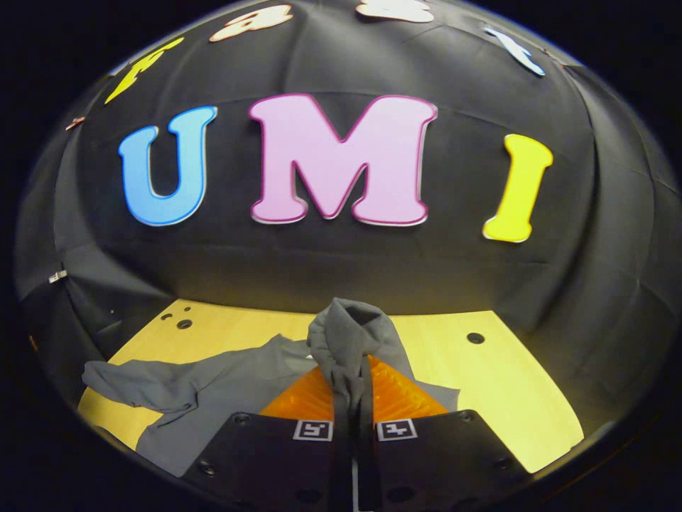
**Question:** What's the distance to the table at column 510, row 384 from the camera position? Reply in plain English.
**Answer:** From the viewpoint of this photo, the table at column 510, row 384 is 31.0 cm away.

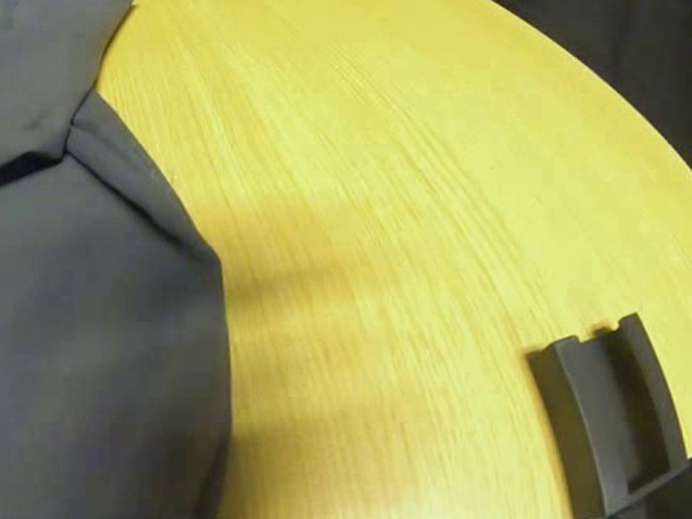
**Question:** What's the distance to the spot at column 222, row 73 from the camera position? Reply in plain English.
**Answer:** From the viewpoint of this photo, the spot at column 222, row 73 is 29.1 cm away.

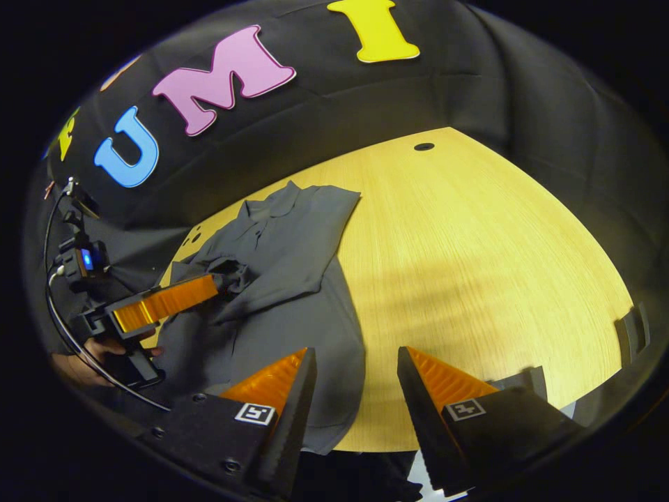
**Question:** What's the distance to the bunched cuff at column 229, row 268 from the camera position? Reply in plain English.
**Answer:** From the viewpoint of this photo, the bunched cuff at column 229, row 268 is 35.3 cm away.

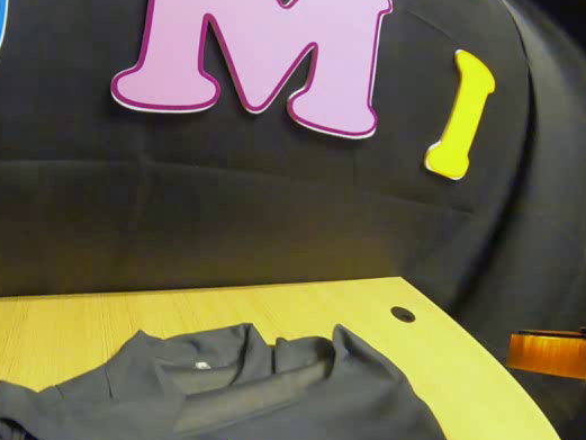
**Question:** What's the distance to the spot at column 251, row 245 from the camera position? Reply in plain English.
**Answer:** From the viewpoint of this photo, the spot at column 251, row 245 is 54.3 cm away.

